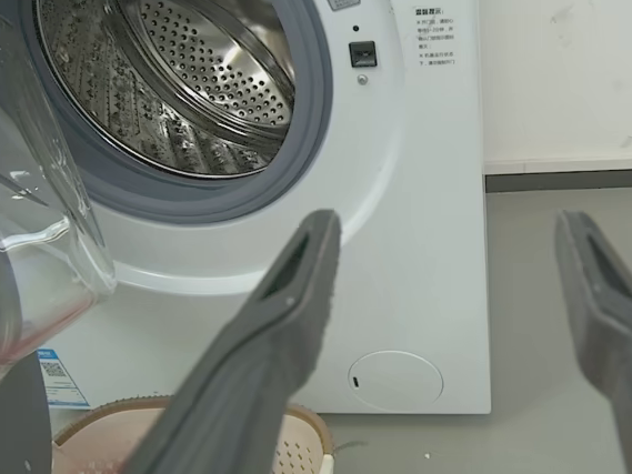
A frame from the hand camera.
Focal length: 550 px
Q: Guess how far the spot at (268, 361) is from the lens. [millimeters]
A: 85 millimeters
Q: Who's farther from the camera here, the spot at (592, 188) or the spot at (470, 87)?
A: The spot at (592, 188)
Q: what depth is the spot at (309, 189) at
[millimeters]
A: 560 millimeters
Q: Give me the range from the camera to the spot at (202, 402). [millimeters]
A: 78 millimeters
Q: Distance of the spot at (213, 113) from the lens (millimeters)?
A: 950 millimeters
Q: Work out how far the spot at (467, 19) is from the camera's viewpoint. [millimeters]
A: 407 millimeters
